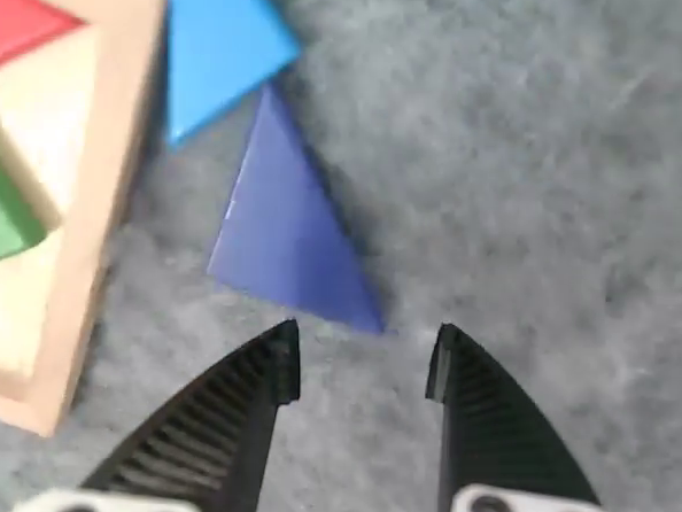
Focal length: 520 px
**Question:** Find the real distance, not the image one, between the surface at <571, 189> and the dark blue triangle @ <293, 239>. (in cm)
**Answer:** Roughly 6.3 cm.

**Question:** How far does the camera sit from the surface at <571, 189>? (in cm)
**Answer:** It's roughly 11.8 cm from the lens.

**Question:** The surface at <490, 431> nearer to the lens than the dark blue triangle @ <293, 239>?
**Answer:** Yep.

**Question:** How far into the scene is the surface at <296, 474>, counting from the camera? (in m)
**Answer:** Looks like 0.159 m.

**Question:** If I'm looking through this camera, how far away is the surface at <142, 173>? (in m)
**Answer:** Approximately 0.119 m.

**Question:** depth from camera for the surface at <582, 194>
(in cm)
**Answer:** Roughly 11.9 cm.

